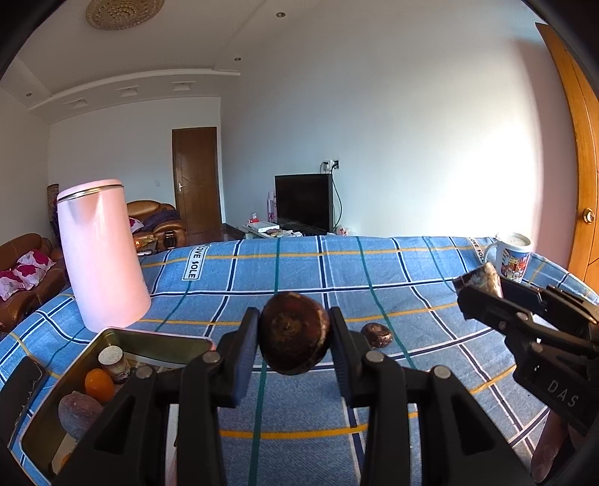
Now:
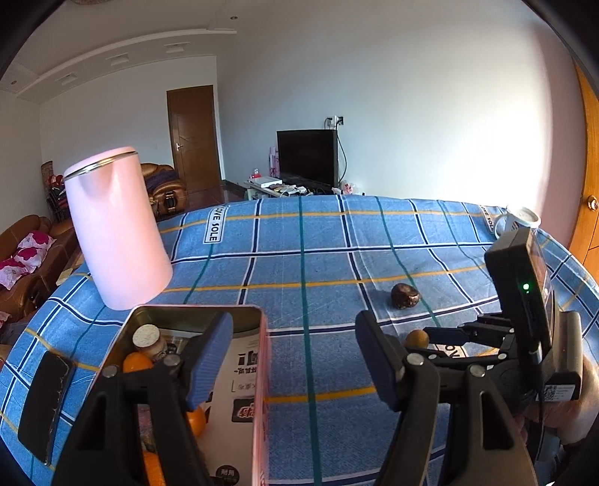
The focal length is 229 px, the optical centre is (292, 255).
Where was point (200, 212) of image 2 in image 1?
[182, 250]
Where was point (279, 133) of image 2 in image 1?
[277, 177]
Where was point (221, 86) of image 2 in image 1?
[224, 128]
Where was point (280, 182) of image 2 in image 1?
[277, 227]
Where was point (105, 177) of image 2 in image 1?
[90, 204]
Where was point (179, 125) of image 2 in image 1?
[182, 165]
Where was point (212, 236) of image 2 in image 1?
[190, 273]
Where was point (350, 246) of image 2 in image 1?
[325, 286]
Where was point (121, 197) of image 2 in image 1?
[103, 225]
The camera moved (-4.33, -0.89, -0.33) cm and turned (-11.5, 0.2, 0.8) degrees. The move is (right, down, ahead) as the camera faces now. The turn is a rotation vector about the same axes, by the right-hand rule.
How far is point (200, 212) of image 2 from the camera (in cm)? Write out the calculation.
Match in image 1: (182, 250)
Lens distortion: too large to triangulate
Depth by eye ≈ 41.7 cm
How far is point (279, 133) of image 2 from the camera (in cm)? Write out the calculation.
Match in image 1: (277, 177)
Lens distortion: too large to triangulate
Depth by eye ≈ 191.5 cm
